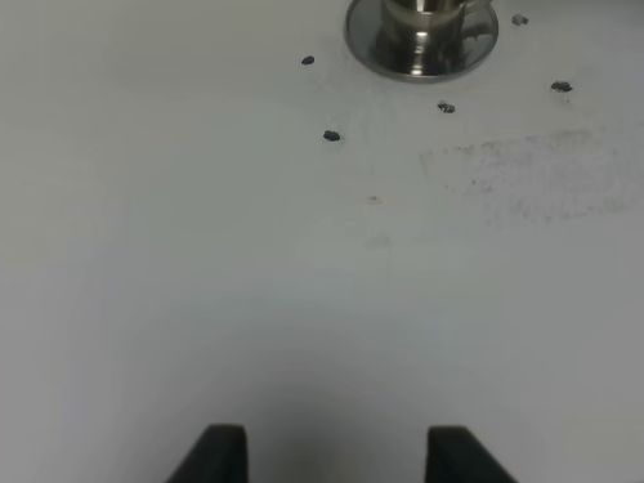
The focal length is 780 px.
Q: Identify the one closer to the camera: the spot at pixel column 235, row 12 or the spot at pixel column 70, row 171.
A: the spot at pixel column 70, row 171
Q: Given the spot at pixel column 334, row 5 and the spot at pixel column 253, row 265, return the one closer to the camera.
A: the spot at pixel column 253, row 265
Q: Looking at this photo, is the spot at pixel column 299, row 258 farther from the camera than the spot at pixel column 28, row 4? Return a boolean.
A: false
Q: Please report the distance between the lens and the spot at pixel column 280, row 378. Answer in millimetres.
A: approximately 353 millimeters
